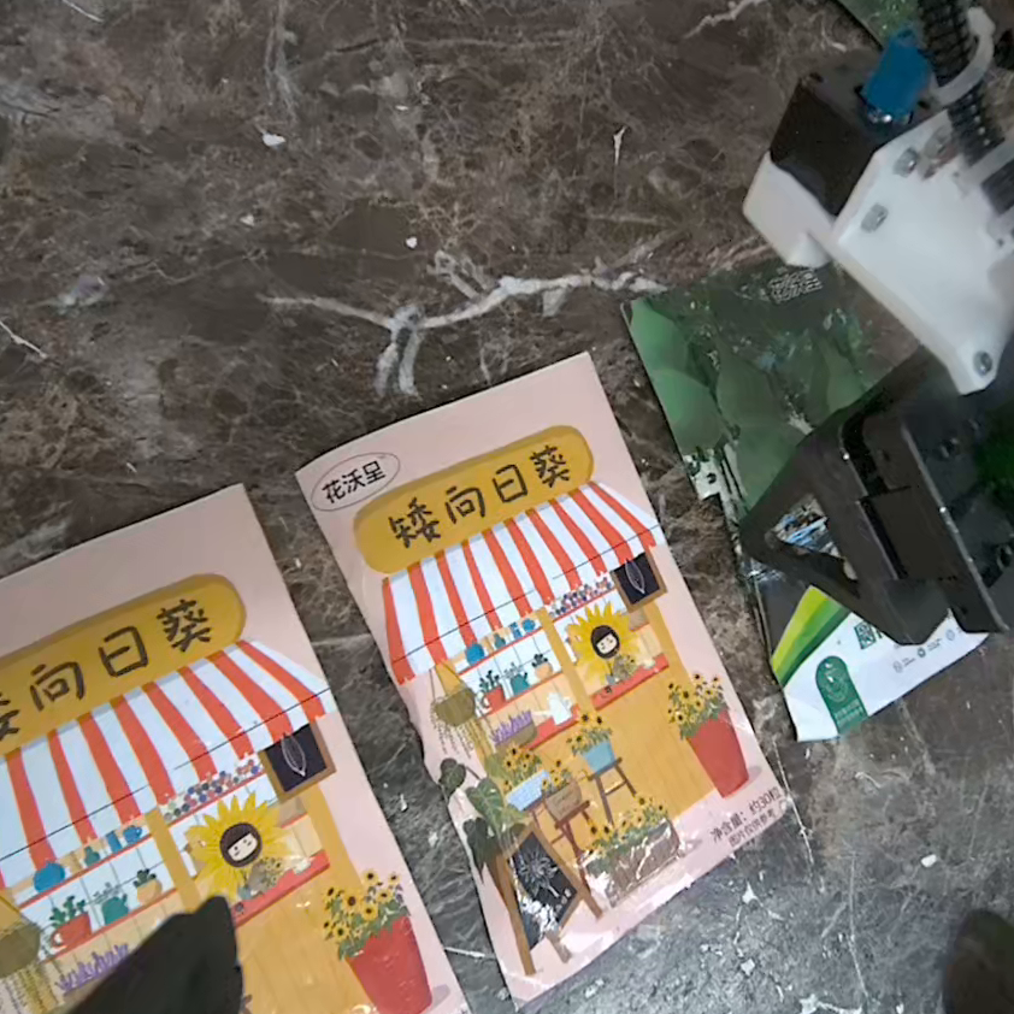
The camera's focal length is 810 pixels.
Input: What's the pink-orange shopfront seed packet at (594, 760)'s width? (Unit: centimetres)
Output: 10.7
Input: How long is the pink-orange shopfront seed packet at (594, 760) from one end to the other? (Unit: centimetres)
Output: 17.2
